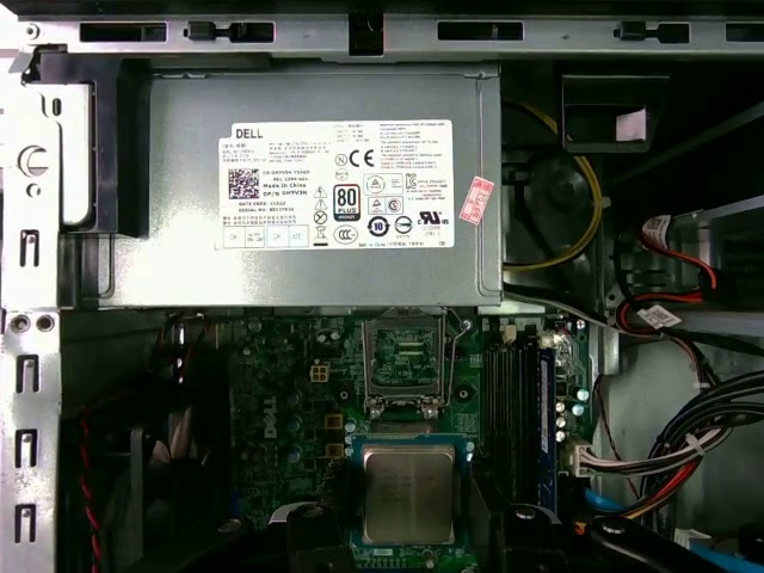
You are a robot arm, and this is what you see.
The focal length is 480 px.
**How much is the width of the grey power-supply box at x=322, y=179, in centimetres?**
About 7.9 cm

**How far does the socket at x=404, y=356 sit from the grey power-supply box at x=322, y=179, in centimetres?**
About 16.4 cm

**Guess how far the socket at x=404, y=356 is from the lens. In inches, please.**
About 11.7 in

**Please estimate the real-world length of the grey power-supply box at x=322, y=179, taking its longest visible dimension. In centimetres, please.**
About 11.6 cm

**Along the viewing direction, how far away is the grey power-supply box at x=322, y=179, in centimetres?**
About 15.6 cm

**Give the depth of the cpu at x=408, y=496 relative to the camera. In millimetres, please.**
About 151 mm

